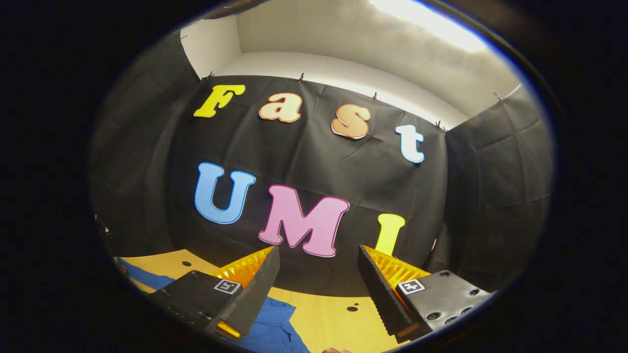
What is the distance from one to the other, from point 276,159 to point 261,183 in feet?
0.474

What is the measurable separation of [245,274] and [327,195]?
0.603 meters

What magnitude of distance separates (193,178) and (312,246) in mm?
695

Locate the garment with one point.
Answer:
(147, 280)

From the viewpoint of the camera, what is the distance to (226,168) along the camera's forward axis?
0.651m

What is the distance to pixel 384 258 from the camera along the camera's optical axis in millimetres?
101

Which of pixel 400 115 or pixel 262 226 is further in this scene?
pixel 400 115

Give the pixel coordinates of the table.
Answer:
(324, 318)

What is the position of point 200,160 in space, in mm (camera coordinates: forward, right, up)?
(637, -584, 115)

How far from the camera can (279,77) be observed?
81.5 centimetres

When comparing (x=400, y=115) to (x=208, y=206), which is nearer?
(x=208, y=206)

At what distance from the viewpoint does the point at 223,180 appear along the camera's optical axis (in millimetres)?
641

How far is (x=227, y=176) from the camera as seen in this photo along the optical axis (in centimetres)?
64.6

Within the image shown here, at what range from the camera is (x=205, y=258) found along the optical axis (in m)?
0.604

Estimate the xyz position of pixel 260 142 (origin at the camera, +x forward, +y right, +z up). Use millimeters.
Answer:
(709, -268, 207)

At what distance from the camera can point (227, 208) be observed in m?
0.625

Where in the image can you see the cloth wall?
[481, 195]

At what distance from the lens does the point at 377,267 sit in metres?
0.088

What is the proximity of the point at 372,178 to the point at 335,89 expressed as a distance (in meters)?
0.674

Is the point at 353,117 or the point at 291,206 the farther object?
the point at 353,117
